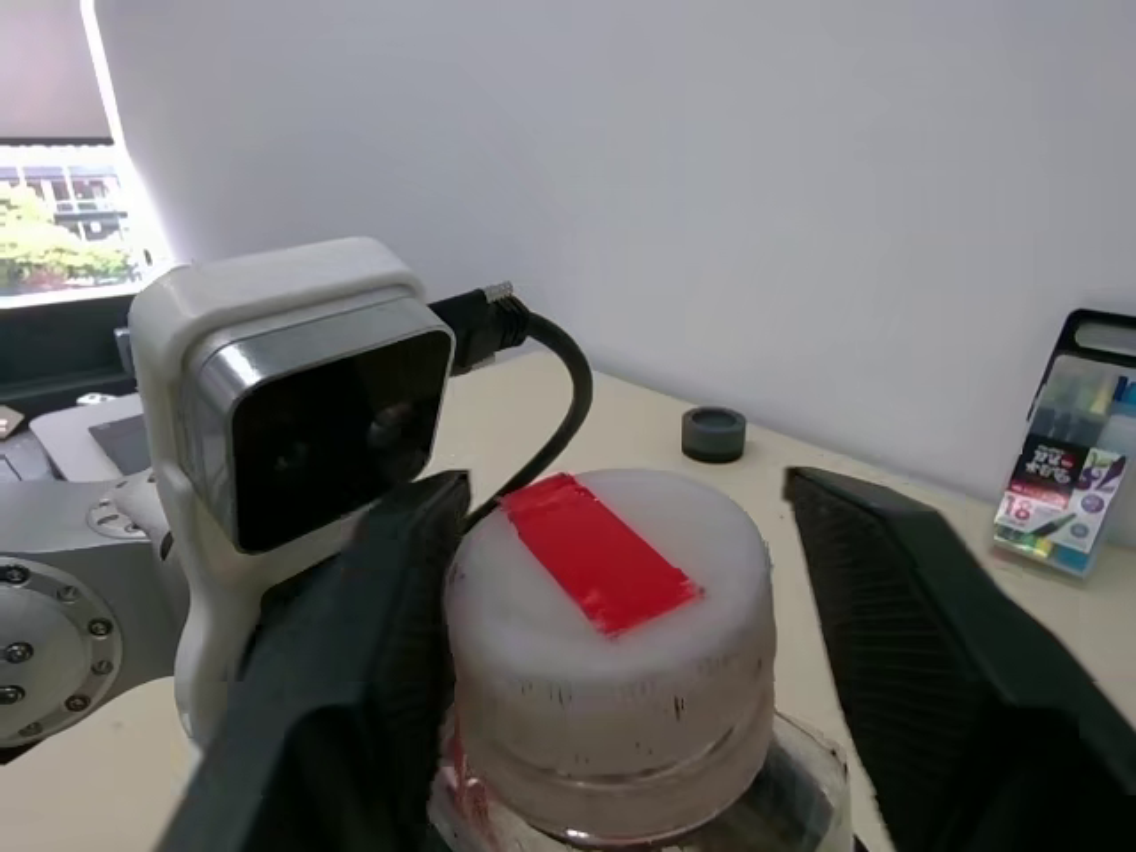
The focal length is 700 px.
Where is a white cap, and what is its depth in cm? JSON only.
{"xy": [629, 737], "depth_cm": 7.4}
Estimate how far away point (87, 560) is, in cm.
16.3
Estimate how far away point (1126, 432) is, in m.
0.482
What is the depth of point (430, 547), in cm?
8.3
